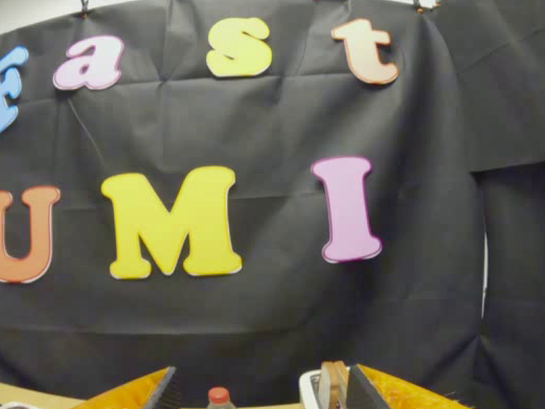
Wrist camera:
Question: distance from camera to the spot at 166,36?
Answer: 89.0 centimeters

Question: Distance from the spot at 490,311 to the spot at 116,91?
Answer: 129.9 centimeters

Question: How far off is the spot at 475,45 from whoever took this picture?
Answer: 79.7 centimeters

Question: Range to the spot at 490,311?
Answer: 77.8 centimeters

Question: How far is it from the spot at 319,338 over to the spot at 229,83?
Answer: 82.9 centimeters

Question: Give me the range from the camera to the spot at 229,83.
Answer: 88.5 centimeters

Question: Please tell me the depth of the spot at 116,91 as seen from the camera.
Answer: 84.4 centimeters

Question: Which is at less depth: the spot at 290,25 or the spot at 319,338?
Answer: the spot at 319,338

